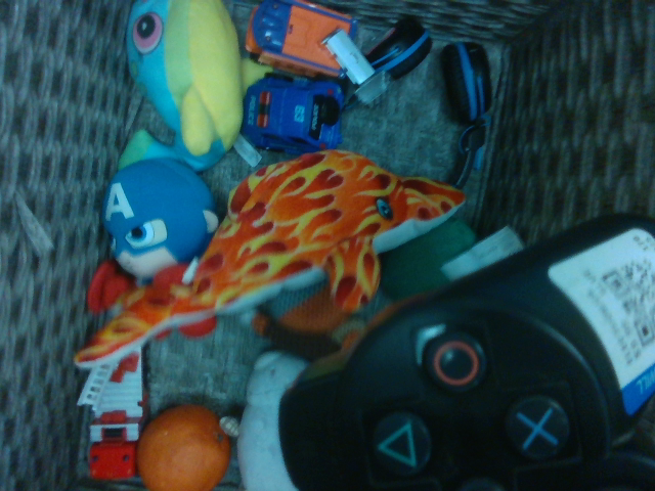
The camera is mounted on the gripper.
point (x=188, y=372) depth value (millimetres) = 422
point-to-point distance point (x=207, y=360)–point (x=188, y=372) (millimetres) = 15
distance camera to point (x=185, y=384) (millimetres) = 423
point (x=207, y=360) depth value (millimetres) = 421
